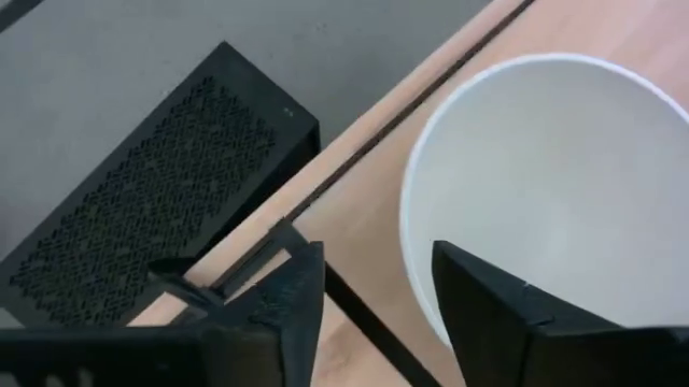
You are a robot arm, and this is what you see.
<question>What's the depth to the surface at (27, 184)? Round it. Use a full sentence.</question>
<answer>The distance from the camera to the surface at (27, 184) is 112 centimeters.</answer>
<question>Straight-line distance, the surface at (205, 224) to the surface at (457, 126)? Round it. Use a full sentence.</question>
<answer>The real-world distance between the surface at (205, 224) and the surface at (457, 126) is approximately 56 centimeters.</answer>
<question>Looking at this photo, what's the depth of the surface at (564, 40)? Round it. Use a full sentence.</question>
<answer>The z-distance from the camera to the surface at (564, 40) is 24 centimeters.</answer>
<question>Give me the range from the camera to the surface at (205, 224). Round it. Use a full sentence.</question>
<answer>The surface at (205, 224) is at a depth of 62 centimeters.</answer>
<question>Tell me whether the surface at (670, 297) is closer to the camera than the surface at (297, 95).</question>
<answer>yes</answer>
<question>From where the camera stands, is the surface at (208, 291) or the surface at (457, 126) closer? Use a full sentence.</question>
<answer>Comparing how far the surface at (208, 291) and the surface at (457, 126) are from the camera, the nearer is the surface at (457, 126).</answer>
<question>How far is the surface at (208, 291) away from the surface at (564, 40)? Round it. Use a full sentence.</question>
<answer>The surface at (208, 291) and the surface at (564, 40) are 36 centimeters apart.</answer>
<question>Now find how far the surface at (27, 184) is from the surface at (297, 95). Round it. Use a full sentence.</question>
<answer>Measured point to point, the surface at (297, 95) and the surface at (27, 184) are 92 centimeters apart.</answer>
